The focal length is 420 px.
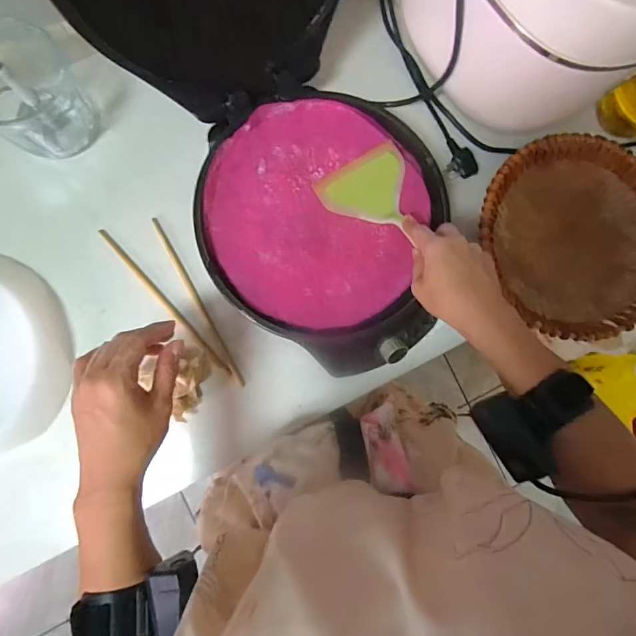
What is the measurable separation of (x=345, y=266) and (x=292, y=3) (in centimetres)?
27.6

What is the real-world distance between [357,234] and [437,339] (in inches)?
6.71

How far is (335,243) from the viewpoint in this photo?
492mm

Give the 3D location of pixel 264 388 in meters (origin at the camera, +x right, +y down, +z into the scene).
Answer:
(-0.066, 0.087, 0.515)

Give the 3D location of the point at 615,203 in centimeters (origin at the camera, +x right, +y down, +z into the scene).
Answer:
(39.0, -15.0, 53.9)

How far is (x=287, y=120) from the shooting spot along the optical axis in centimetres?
49.3

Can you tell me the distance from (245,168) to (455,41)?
270 millimetres

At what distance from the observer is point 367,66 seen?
556mm

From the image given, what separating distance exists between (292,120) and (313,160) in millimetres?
52

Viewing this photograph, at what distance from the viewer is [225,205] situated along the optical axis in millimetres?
481

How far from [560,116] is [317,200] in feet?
1.094

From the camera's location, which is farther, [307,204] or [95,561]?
[307,204]

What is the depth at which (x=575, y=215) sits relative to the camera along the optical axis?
55.0 cm

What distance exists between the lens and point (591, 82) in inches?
18.69

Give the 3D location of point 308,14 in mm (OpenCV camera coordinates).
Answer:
(-10, -318, 433)

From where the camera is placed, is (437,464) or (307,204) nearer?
(437,464)

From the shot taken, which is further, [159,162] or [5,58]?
[159,162]

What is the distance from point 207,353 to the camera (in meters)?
0.511

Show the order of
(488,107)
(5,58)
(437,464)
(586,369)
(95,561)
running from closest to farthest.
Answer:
(95,561) < (437,464) < (5,58) < (488,107) < (586,369)

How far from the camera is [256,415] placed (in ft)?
1.665

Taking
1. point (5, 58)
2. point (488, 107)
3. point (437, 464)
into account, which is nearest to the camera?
point (437, 464)

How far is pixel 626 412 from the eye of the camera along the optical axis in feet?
3.738

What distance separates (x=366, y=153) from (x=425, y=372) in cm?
88.3
